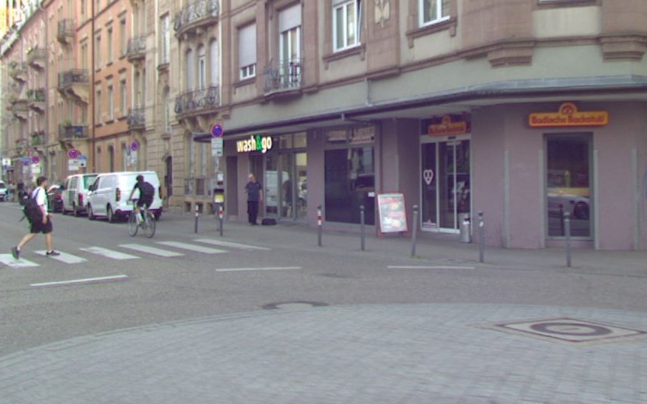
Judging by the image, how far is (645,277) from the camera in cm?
1260

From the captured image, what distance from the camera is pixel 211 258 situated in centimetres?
1637

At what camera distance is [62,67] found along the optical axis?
58097mm

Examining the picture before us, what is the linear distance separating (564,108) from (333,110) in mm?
8428

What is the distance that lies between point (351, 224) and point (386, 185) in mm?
2152

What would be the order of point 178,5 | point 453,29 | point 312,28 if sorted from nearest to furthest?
1. point 453,29
2. point 312,28
3. point 178,5

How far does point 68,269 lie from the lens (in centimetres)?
1466

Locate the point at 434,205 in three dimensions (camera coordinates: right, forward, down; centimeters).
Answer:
(285, 2007, 7)

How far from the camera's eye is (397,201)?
1894cm

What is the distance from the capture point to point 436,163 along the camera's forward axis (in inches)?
759

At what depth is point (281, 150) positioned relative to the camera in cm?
2568

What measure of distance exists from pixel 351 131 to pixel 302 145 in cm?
580

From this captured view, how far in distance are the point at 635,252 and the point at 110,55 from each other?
3700 centimetres

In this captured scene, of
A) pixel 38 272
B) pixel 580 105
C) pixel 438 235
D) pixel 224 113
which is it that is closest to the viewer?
pixel 38 272

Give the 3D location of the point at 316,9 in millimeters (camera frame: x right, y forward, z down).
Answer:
(-231, 23304, -5690)

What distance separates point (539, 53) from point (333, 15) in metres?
8.40

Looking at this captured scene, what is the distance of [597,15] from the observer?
51.6 feet

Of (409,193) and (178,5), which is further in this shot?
(178,5)

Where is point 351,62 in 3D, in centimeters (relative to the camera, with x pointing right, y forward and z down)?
(78, 2181, -384)

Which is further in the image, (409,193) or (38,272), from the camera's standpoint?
(409,193)

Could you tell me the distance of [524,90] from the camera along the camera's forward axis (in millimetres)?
14883

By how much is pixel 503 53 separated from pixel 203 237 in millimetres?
10470

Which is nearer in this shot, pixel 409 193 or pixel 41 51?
pixel 409 193
